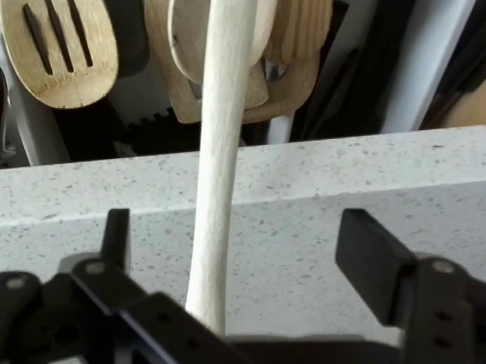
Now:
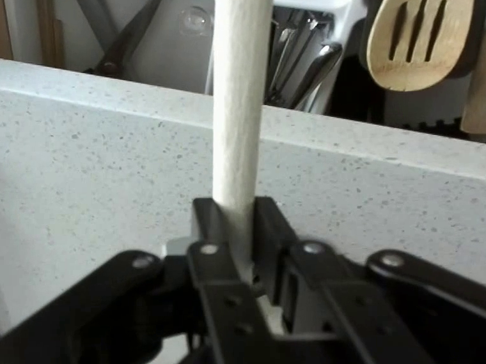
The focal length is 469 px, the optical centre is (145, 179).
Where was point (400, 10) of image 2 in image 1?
[26, 15]
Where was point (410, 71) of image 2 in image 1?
[78, 81]
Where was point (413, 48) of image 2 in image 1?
[68, 54]
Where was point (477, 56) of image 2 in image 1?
[147, 44]
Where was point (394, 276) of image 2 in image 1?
on the gripper
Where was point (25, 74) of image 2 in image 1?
out of view
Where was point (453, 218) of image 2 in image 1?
[160, 252]
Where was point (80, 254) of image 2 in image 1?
out of view
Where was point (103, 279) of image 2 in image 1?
on the gripper
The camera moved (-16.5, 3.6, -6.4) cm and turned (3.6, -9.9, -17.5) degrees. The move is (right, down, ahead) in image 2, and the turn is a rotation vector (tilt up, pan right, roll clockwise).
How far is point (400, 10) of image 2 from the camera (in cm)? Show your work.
Match in image 1: (26, 15)
Lens distortion: small
Corrected for the turn = (26, 15) rotated by (-3.6, 9.9, 17.5) degrees = (158, 35)
Shift in x = 158 - 400 = -242 px
Pixels from centre = 158 - 145 = 13 px
Depth = (focal length * move right - pixels from centre * move ahead) / shift = (469 * (-16.5) - 13 * (-6.4)) / (-242) = (-7738.5 - (-83.2)) / (-242) = -7655.3 / (-242) = 31.6 cm
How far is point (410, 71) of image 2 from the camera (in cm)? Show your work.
Match in image 1: (78, 81)
Lens distortion: small
Corrected for the turn = (78, 81) rotated by (-3.6, 9.9, 17.5) degrees = (186, 108)
Shift in x = 186 - 410 = -224 px
Pixels from centre = 186 - 145 = 41 px
Depth = (focal length * move right - pixels from centre * move ahead) / shift = (469 * (-16.5) - 41 * (-6.4)) / (-224) = (-7738.5 - (-262.4)) / (-224) = -7476.1 / (-224) = 33.4 cm
